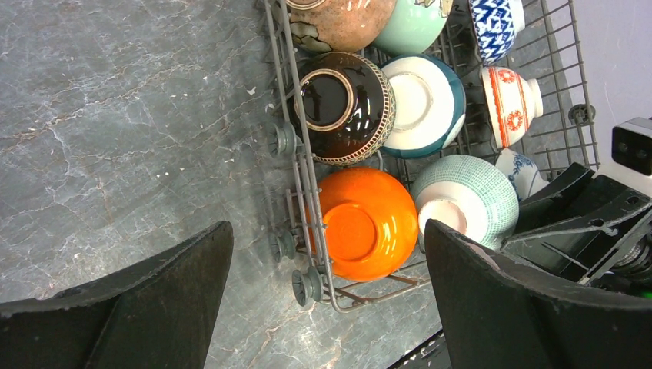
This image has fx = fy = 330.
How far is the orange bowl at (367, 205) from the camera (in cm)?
30.7
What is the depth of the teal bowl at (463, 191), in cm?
30.6
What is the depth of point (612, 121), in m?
0.601
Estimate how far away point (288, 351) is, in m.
0.342
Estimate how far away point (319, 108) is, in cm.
28.8
